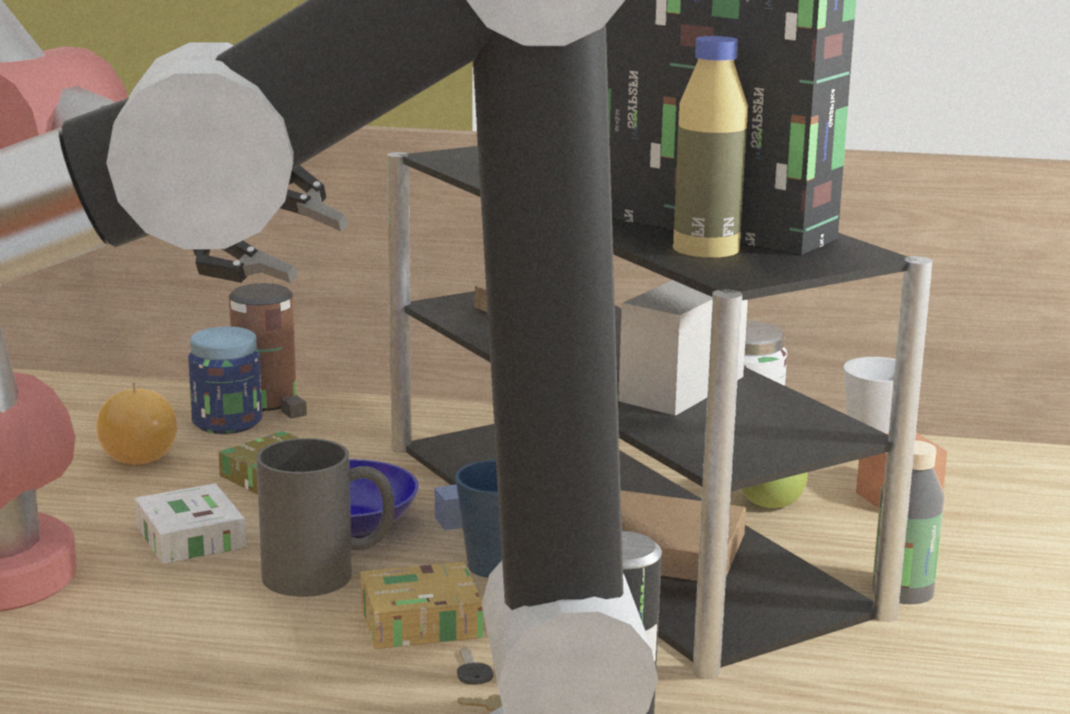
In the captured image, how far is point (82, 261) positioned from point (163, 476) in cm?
61.0

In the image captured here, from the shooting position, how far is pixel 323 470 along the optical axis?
52.20 inches

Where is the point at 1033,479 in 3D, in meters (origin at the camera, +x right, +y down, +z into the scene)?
(0.479, 0.118, 1.605)

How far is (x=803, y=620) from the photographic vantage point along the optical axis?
1315 mm

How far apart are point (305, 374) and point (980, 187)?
2.785ft

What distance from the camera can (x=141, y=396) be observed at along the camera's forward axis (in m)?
1.59

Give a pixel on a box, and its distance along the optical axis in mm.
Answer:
[420, 604], 1277 mm

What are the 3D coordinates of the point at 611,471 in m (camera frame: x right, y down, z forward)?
(0.046, 0.069, 1.008)

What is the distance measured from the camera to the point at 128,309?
2.11 meters

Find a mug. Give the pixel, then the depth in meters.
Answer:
(311, 515), 1.333 meters

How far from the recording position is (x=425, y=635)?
1282 mm

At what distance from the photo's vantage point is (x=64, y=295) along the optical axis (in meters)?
2.12

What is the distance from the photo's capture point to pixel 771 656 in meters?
1.27

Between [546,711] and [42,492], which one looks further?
[42,492]

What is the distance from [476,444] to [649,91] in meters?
0.49

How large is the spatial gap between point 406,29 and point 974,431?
1.27m

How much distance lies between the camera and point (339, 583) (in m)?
1.37

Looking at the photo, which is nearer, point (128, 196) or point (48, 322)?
point (128, 196)

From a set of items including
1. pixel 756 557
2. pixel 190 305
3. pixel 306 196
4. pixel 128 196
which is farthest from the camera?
pixel 190 305
